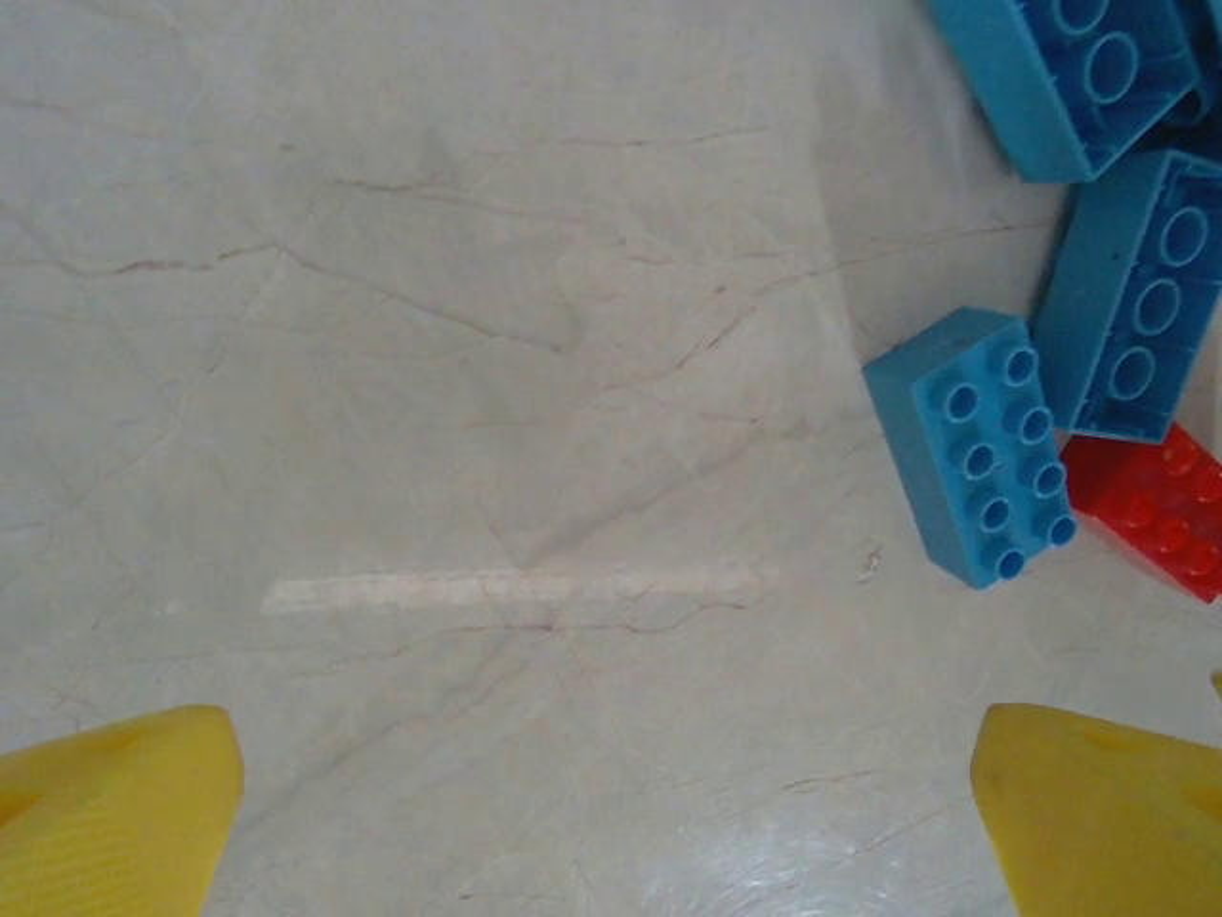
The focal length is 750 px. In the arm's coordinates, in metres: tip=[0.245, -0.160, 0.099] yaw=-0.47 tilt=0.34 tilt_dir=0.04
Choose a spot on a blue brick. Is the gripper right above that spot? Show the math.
Blue brick: pixel (1072, 77)
Where the gripper would land: (493, 518)
Error right in the picture ≈ 0.118 m
Error up in the picture ≈ 0.090 m
Picture right, in the arm's axes = (cos(yaw), sin(yaw)) = (cos(-0.47), sin(-0.47)) = (0.892, -0.453)
Picture up, in the arm's axes = (-sin(yaw), cos(yaw)) = (0.453, 0.892)
Move = error right × picture right + error up × picture up = 0.118 × (0.892, -0.453) + 0.090 × (0.453, 0.892) = (0.146, 0.027) m
New position = tip + move = (0.245, -0.160) + (0.146, 0.027) = (0.391, -0.133) m
Length of the move = √(0.146² + 0.027²) = 0.148 m
Lined up (within 0.02 m)? 0.148 ≥ 0.02, so no
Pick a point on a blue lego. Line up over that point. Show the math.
Blue lego: pixel (957, 396)
Where the gripper would land: (493, 518)
Error right in the picture ≈ 0.102 m
Error up in the picture ≈ 0.025 m
Picture right, in the arm's axes = (cos(yaw), sin(yaw)) = (cos(-0.47), sin(-0.47)) = (0.892, -0.453)
Picture up, in the arm's axes = (-sin(yaw), cos(yaw)) = (0.453, 0.892)
Move = error right × picture right + error up × picture up = 0.102 × (0.892, -0.453) + 0.025 × (0.453, 0.892) = (0.102, -0.024) m
New position = tip + move = (0.245, -0.160) + (0.102, -0.024) = (0.347, -0.184) m
Length of the move = √(0.102² + (-0.024)²) = 0.105 m
Lined up before moving (within 0.02 m)? 0.105 ≥ 0.02, so no
